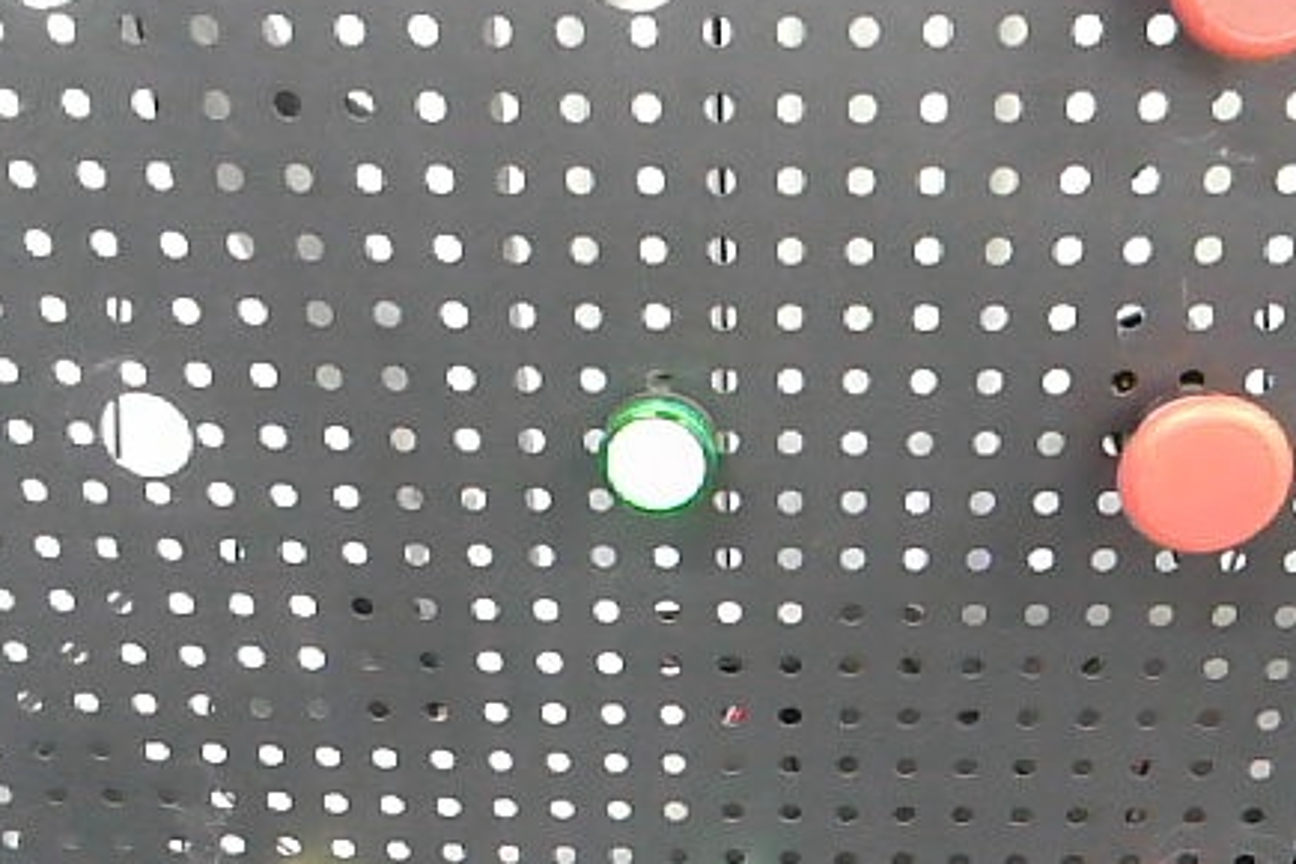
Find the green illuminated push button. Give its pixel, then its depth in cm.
(659, 454), 34.6 cm
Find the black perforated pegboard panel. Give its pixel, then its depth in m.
(591, 576), 0.375 m
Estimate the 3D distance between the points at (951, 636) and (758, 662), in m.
0.051
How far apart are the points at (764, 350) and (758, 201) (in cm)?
3.5
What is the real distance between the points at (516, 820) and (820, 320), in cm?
16.7
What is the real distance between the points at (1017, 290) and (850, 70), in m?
0.062
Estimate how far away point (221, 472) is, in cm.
36.6
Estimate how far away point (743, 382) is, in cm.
35.2
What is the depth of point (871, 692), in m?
0.388
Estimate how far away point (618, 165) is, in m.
0.329
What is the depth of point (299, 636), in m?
0.386
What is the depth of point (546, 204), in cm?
33.2
